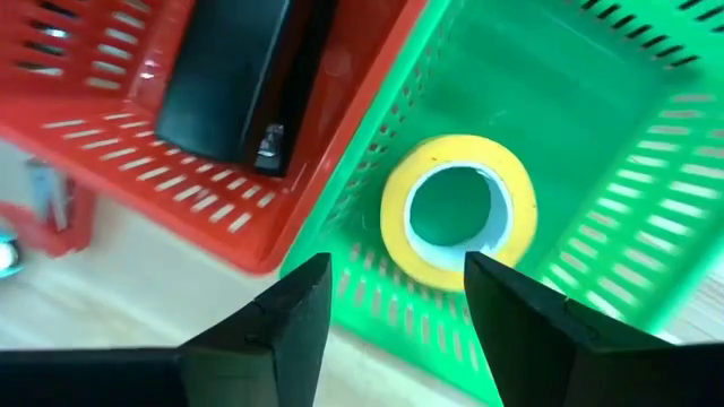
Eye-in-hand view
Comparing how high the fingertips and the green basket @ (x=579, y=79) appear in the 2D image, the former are lower.
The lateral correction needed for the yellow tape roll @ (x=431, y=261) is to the right.
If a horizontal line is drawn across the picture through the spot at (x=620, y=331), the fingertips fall above it.
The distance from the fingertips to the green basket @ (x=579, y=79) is 11 cm.
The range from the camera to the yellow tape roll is 15 cm.
